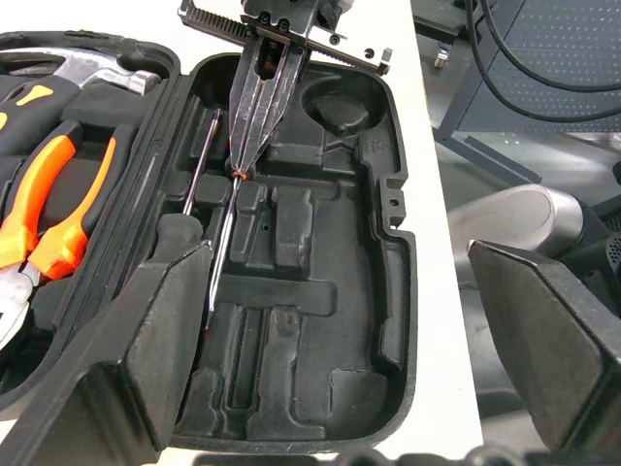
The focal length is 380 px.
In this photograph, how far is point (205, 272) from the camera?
0.328 feet

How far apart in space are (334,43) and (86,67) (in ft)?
0.577

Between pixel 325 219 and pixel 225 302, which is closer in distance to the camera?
pixel 225 302

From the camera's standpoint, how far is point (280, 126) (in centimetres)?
23.9

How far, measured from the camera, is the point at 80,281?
0.169 m

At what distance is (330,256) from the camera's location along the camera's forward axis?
213 millimetres

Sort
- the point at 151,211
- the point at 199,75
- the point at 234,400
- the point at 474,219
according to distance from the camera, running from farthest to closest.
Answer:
the point at 474,219 > the point at 199,75 > the point at 151,211 > the point at 234,400

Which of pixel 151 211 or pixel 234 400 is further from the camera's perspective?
pixel 151 211

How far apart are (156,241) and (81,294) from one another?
0.040 m

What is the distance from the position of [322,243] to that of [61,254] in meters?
0.129

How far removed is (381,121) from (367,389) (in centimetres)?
16.6

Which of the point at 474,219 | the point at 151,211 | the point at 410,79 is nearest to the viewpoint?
the point at 151,211

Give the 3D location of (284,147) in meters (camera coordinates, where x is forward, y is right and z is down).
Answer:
(0.233, -0.016, -0.053)

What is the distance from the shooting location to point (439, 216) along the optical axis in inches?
9.38

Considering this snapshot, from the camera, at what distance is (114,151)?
21.4 centimetres

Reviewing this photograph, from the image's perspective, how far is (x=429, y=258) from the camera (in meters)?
0.220

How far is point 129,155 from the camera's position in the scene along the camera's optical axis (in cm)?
21.7

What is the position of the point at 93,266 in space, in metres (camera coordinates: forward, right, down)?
(0.173, -0.099, 0.015)

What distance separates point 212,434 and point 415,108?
0.847 ft

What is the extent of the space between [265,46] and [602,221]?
1.367ft

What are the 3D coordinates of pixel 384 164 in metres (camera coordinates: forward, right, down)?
(0.231, 0.044, -0.042)

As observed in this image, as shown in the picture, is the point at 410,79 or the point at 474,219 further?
the point at 474,219

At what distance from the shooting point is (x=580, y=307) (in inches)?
2.56
